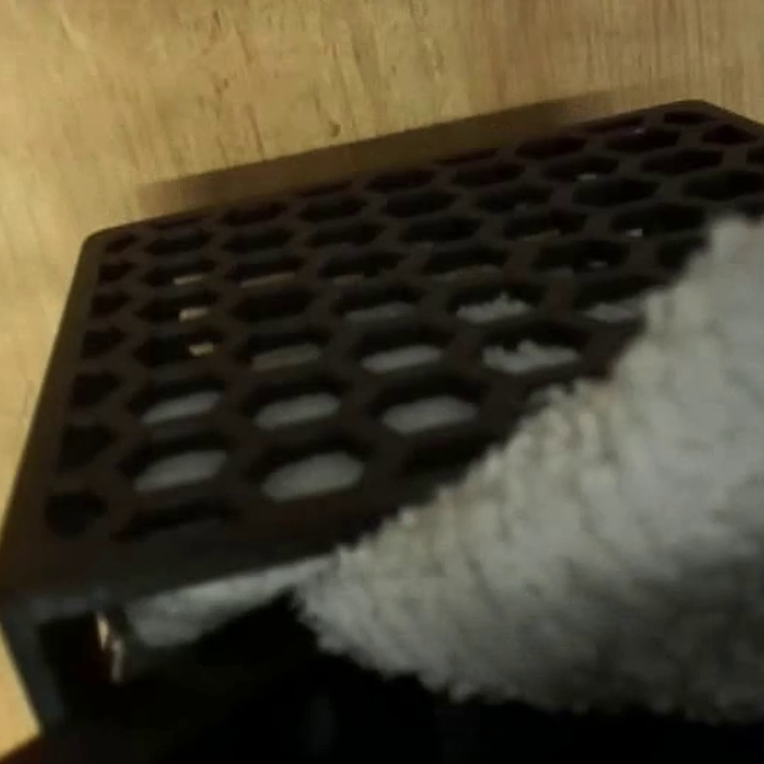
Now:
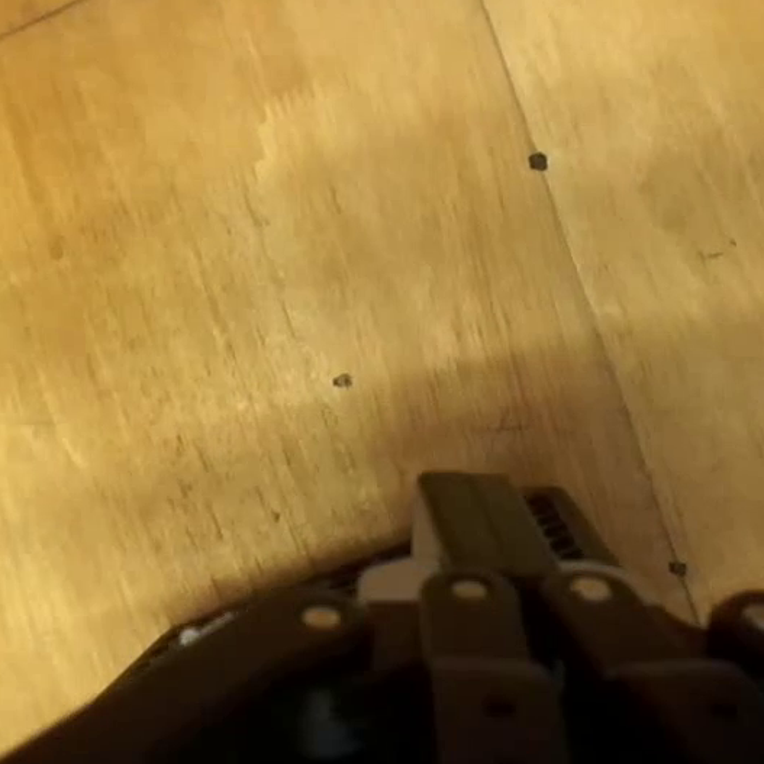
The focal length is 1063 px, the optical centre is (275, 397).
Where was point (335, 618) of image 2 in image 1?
on the gripper
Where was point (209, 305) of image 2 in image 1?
out of view
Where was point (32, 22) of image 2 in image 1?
out of view
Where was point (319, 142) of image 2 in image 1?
out of view
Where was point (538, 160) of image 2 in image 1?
out of view
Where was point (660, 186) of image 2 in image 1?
out of view
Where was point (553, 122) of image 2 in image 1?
out of view
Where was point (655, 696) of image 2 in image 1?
on the gripper
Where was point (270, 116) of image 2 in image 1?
out of view
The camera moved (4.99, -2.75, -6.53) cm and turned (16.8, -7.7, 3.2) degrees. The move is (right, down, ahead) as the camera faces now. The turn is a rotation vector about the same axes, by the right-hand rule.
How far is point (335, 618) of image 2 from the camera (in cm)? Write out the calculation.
Same point in image 1: it moves with the camera, so can't triangulate
Depth ≈ 12.0 cm
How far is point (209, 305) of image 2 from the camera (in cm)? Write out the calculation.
Same point in image 1: out of view, so can't triangulate
Depth ≈ 33.8 cm
